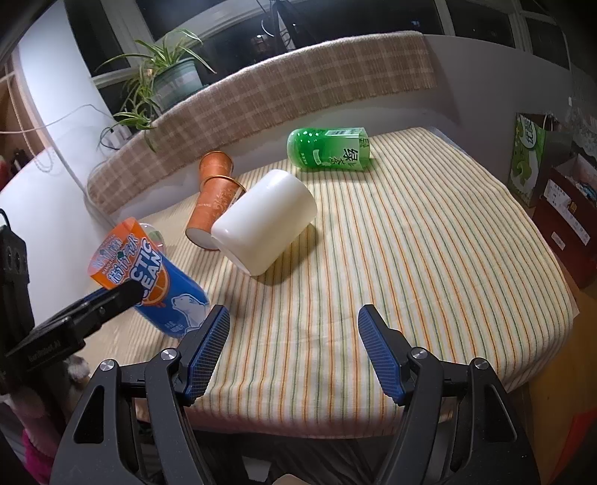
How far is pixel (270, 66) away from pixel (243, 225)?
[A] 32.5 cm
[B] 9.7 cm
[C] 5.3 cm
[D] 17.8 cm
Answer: A
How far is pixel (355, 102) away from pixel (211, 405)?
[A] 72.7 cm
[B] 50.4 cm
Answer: B
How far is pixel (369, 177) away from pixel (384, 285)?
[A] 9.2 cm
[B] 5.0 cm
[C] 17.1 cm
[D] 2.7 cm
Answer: C
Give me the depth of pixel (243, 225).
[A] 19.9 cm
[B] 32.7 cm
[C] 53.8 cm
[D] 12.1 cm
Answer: A
